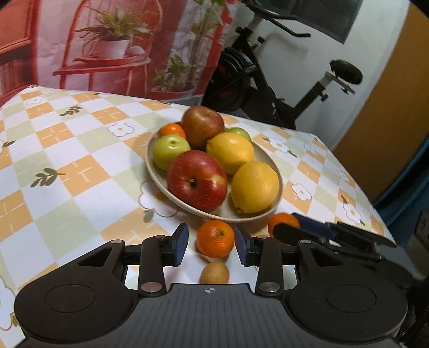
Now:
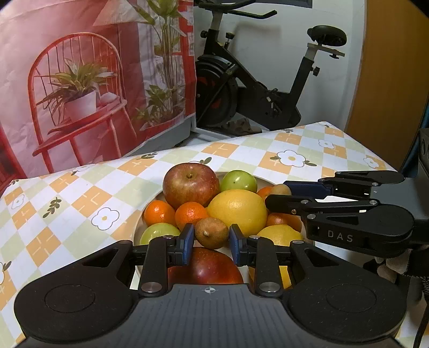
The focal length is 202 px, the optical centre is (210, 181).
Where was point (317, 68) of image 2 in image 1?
[326, 95]
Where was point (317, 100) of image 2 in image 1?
[316, 124]
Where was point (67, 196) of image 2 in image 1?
[88, 106]
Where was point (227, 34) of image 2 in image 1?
[259, 37]
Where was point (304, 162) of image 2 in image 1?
[288, 151]
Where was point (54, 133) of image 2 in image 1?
[79, 62]
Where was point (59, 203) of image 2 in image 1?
[79, 110]
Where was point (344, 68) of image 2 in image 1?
[350, 106]
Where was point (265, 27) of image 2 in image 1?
[294, 45]
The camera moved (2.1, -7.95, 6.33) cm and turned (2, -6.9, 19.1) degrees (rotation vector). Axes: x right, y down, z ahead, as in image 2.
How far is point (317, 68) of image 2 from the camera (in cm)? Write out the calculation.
Same point in image 1: (326, 95)
Lens distortion: too large to triangulate
Estimated depth ≈ 80.4 cm
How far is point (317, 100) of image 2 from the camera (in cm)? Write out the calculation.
Same point in image 1: (316, 124)
Lens distortion: too large to triangulate
Estimated depth ≈ 114.2 cm
